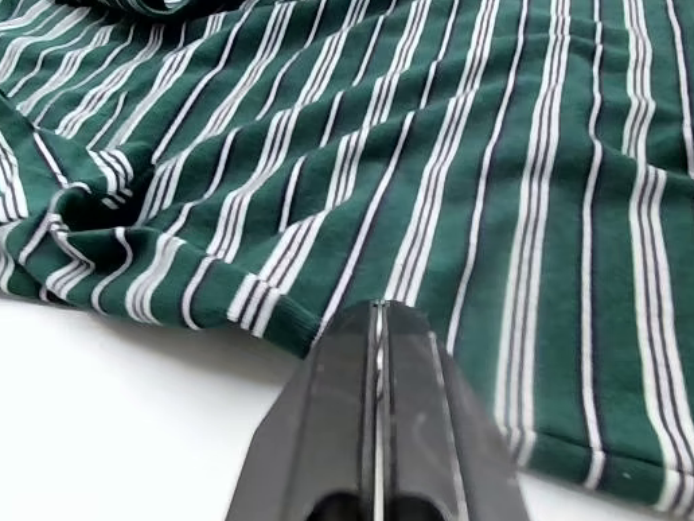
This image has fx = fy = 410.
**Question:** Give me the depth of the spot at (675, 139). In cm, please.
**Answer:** Roughly 14.8 cm.

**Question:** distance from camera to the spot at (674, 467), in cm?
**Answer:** Roughly 7.8 cm.

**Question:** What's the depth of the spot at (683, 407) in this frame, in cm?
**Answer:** Roughly 8.4 cm.

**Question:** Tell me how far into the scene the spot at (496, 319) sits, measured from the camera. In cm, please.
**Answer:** Roughly 10.6 cm.

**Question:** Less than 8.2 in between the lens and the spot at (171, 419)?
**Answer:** Yes.

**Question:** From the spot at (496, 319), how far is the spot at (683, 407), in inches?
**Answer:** Roughly 1.7 in.

